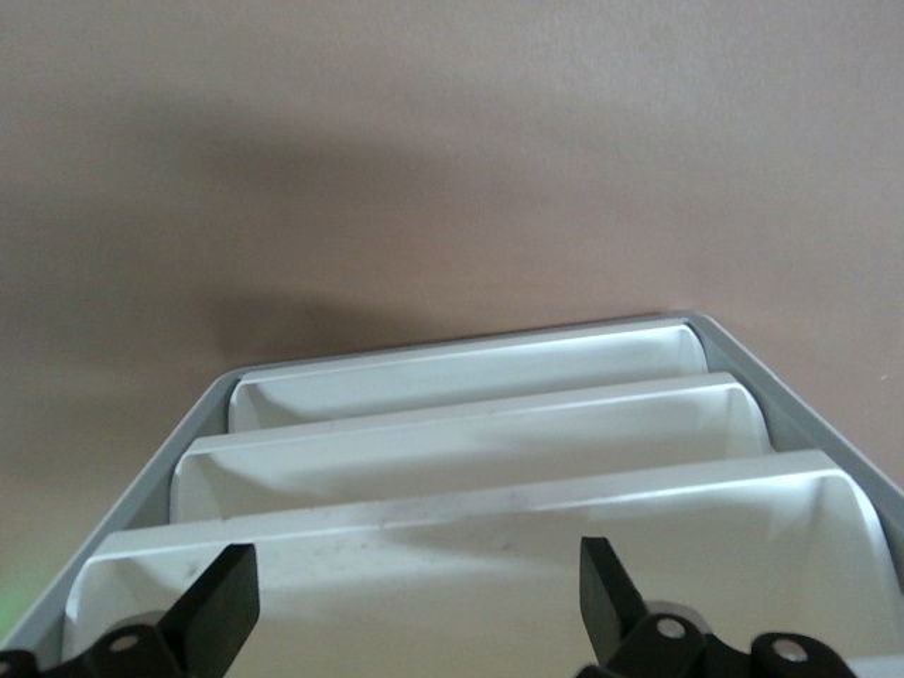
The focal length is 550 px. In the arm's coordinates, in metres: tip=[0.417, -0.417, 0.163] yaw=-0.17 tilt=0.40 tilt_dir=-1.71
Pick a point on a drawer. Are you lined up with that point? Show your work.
Drawer: pixel (466, 531)
Spot straight below the gripper: (423, 521)
Gap right in the image ≈ 0.014 m
Gap up in the image ≈ -0.004 m
Image right, in the arm's axes = (cos(yaw), sin(yaw)) = (cos(-0.17), sin(-0.17)) = (0.986, -0.169)
Image up, in the arm's axes = (-sin(yaw), cos(yaw)) = (0.169, 0.986)
Move = gap right × image right + gap up × image up = 0.014 × (0.986, -0.169) + (-0.004) × (0.169, 0.986) = (0.013, -0.006) m
Goal = tip + move = (0.417, -0.417) + (0.013, -0.006) = (0.430, -0.423) m
Distance to move = √(0.013² + (-0.006)²) = 0.014 m
Lined up (within 0.02 m)? 0.014 < 0.02, so yes
